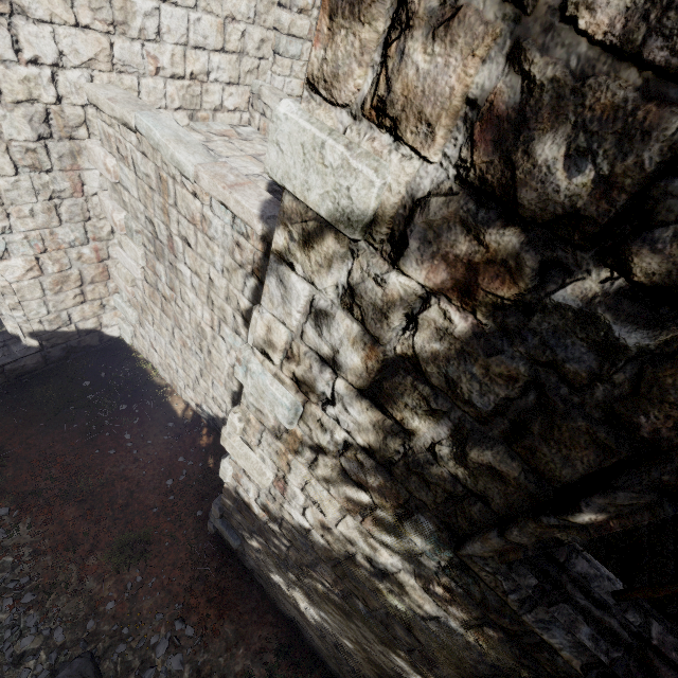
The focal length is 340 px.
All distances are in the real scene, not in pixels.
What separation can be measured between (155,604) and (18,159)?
7.23 metres

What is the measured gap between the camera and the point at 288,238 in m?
1.83

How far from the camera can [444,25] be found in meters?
1.03

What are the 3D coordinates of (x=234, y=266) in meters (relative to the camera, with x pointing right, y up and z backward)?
(-1.37, 0.96, -4.46)

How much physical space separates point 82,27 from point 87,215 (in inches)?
110

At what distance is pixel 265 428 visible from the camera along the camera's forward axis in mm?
3041

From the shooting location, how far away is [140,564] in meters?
5.83

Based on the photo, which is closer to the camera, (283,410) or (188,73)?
(283,410)

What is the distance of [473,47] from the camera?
101 cm

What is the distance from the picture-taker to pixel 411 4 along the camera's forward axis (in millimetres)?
1056

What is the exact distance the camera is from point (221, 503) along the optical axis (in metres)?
5.13

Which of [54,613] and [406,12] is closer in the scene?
[406,12]

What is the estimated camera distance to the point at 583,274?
1089 mm

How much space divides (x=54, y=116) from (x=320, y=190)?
6024 mm

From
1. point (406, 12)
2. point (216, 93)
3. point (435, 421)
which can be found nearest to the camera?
point (406, 12)

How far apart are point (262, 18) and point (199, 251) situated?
190 inches

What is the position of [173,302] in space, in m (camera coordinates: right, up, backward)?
(-2.99, 0.66, -6.11)

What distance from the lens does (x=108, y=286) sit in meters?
7.49

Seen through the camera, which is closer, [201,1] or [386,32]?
[386,32]

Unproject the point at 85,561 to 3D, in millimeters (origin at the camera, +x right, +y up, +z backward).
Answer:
(-4236, -3723, -5660)

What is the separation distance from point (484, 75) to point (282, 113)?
809 mm

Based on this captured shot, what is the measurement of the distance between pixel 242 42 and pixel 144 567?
948 centimetres

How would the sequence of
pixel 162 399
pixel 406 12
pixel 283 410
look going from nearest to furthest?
pixel 406 12
pixel 283 410
pixel 162 399
